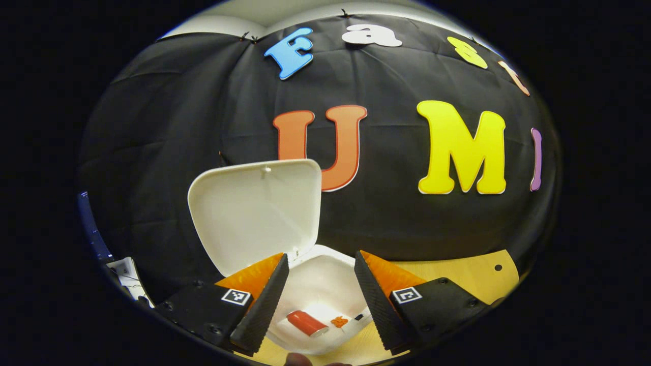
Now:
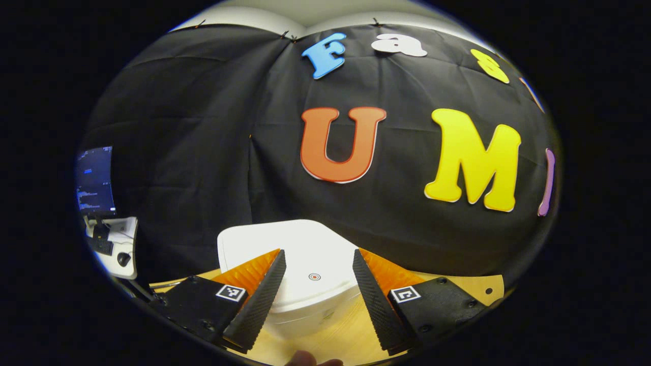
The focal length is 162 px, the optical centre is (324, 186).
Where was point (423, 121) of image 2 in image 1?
[408, 115]
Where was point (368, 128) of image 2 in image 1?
[350, 128]
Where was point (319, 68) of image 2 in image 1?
[285, 68]
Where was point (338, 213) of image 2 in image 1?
[333, 222]
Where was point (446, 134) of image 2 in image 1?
[434, 127]
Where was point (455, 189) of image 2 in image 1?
[448, 181]
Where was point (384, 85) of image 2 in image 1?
[360, 80]
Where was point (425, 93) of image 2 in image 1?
[405, 84]
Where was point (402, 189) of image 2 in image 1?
[395, 189]
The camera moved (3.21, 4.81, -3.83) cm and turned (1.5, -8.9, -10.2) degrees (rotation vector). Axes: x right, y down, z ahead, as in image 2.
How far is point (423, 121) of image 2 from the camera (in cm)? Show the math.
Match in image 1: (408, 115)
Lens distortion: too large to triangulate
Estimated depth ≈ 35.8 cm
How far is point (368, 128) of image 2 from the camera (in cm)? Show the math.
Match in image 1: (350, 128)
Lens distortion: too large to triangulate
Estimated depth ≈ 44.3 cm
